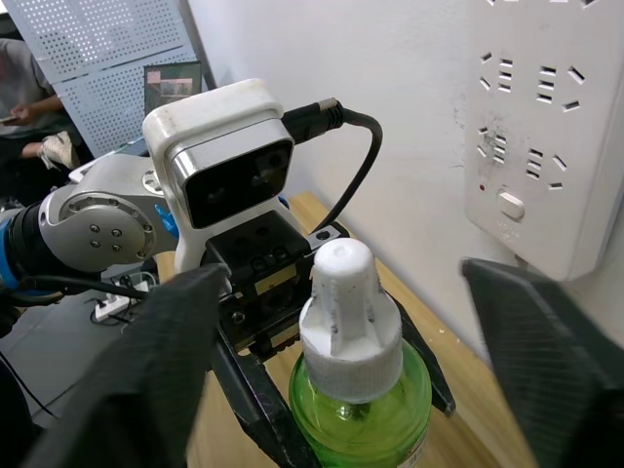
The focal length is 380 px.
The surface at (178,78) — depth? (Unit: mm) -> About 924 mm
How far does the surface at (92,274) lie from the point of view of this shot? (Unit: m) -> About 0.283 m
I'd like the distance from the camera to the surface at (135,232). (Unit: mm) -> About 237 mm
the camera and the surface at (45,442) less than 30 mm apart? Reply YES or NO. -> NO
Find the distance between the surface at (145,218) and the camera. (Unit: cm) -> About 23.5 cm
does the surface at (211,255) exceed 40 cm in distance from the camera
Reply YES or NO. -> NO
